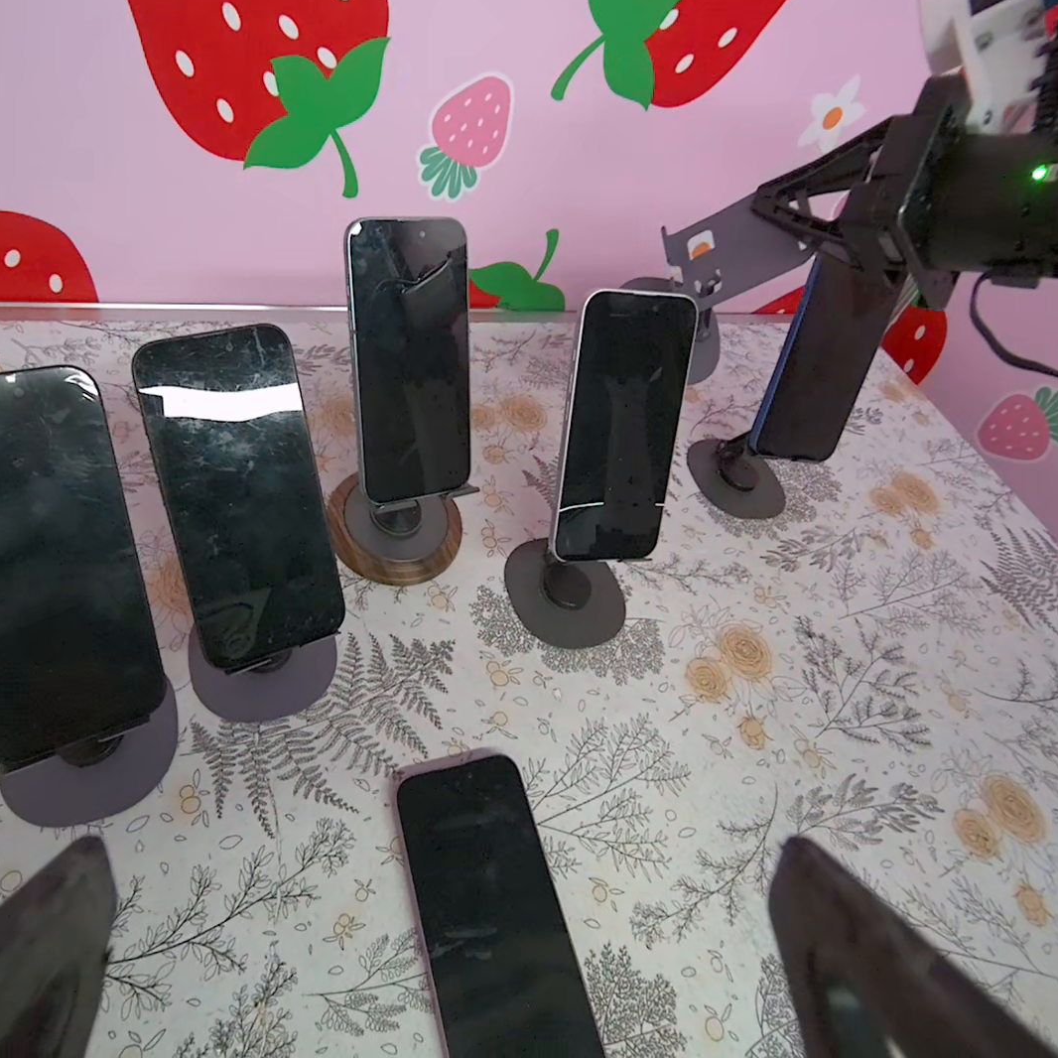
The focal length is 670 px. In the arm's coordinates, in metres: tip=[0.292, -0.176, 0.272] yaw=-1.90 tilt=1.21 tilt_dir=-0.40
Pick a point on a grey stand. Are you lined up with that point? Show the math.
Grey stand: pixel (569, 600)
Going straight down, the gripper lands at: (323, 1053)
Error right in the image ≈ 0.137 m
Error up in the image ≈ 0.222 m
Image right, in the arm's axes = (cos(yaw), sin(yaw)) = (cos(-1.90), sin(-1.90)) = (-0.323, -0.946)
Image up, in the arm's axes = (-sin(yaw), cos(yaw)) = (0.946, -0.323)
Move = error right · image right + error up · image up = 0.137 · (-0.323, -0.946) + 0.222 · (0.946, -0.323) = (0.166, -0.201) m
New position = tip + move = (0.292, -0.176) + (0.166, -0.201) = (0.458, -0.377) m
Length of the move = √(0.166² + (-0.201)²) = 0.261 m
Lined up (within 0.02 m)? 0.261 ≥ 0.02, so no
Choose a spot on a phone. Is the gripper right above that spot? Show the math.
Phone: pixel (0, 444)
Going straight down, the gripper lands at: (323, 1053)
Error right in the image ≈ -0.152 m
Error up in the image ≈ 0.165 m
Image right, in the arm's axes = (cos(yaw), sin(yaw)) = (cos(-1.90), sin(-1.90)) = (-0.323, -0.946)
Image up, in the arm's axes = (-sin(yaw), cos(yaw)) = (0.946, -0.323)
Move = error right · image right + error up · image up = -0.152 · (-0.323, -0.946) + 0.165 · (0.946, -0.323) = (0.205, 0.090) m
New position = tip + move = (0.292, -0.176) + (0.205, 0.090) = (0.497, -0.086) m
Length of the move = √(0.205² + 0.090²) = 0.224 m
Lined up (within 0.02 m)? 0.224 ≥ 0.02, so no
